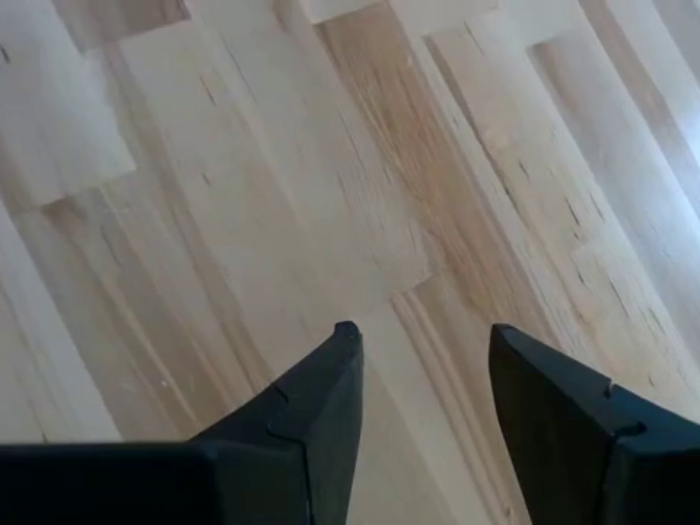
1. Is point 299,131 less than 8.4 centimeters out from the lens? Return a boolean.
false
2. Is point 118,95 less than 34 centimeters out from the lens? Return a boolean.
true
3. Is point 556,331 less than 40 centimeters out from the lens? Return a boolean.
true
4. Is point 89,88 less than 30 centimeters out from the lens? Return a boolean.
true
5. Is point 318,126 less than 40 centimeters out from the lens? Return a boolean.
true
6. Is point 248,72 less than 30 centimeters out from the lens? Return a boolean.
true
